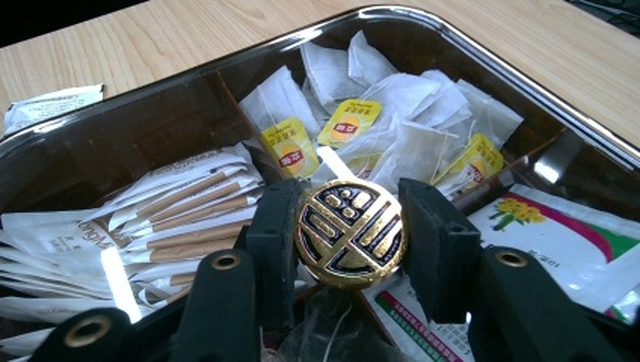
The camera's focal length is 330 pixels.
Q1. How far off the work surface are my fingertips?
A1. 7.6 cm

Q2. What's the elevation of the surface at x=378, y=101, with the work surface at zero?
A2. 5.2 cm

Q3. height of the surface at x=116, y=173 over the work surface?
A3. 2.3 cm

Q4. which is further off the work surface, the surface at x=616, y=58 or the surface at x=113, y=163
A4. the surface at x=113, y=163

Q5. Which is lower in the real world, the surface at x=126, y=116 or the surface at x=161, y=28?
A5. the surface at x=161, y=28

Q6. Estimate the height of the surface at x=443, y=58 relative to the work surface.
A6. 5.1 cm

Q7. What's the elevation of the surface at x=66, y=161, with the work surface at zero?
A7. 4.5 cm

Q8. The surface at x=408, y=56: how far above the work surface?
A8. 4.2 cm

